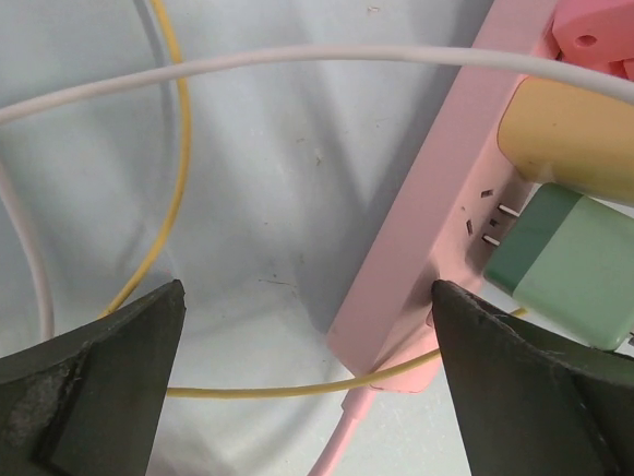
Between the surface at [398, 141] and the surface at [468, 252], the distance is 2 in.
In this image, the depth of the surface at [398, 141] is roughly 7 in.
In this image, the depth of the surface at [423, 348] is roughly 6 in.
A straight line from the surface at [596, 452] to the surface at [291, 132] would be 5 in long.
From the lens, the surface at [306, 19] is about 6 in away.
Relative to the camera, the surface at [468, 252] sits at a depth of 6 in.
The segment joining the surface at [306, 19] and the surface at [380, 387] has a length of 5 in.
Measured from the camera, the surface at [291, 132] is 6 in away.
